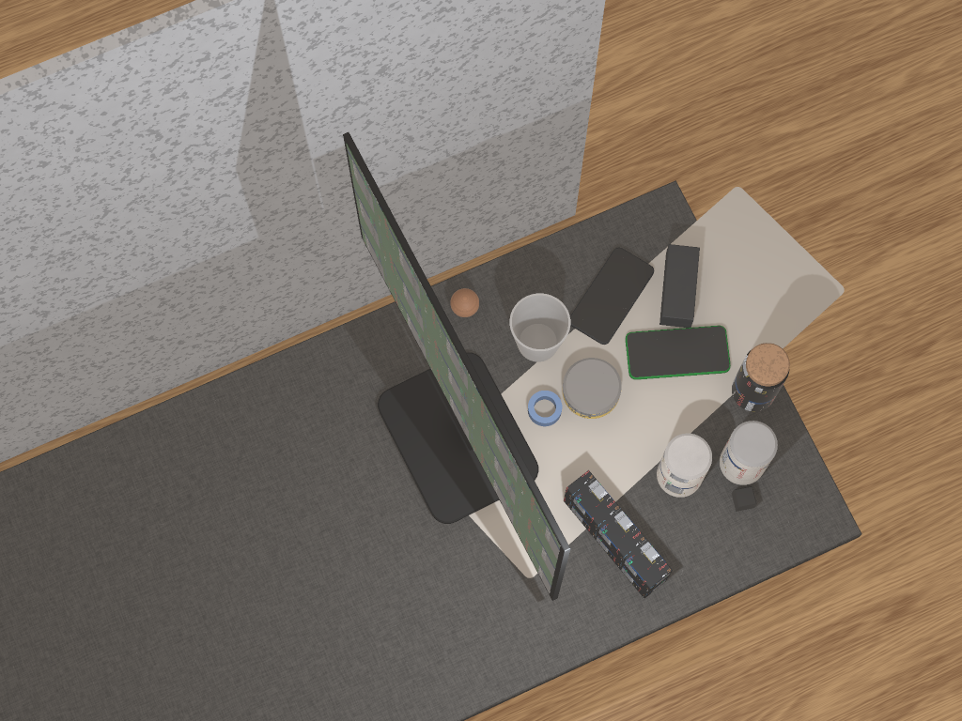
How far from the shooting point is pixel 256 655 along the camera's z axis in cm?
251.5

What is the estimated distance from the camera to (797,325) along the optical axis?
104.47 inches

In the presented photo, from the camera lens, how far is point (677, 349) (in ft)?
8.641

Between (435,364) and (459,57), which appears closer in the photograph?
(435,364)

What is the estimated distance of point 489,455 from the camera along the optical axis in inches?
90.34

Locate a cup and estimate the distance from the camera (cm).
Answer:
[539,326], 264.9 cm

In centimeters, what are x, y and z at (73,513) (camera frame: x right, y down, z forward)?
(-58.5, 22.1, 257.3)

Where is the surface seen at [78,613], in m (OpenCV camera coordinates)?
(-0.569, 0.358, 2.532)

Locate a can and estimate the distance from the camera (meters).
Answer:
[684,465], 2.469 meters

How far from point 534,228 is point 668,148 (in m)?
0.329

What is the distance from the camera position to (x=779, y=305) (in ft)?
8.734

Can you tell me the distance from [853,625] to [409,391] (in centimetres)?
117.1

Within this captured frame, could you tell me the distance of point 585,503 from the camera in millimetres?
2485

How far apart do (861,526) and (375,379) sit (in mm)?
1198

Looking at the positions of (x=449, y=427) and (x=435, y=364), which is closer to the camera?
(x=435, y=364)

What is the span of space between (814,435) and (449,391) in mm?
1265

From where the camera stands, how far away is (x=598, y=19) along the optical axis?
2.768 meters

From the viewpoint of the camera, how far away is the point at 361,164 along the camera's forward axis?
7.165 ft
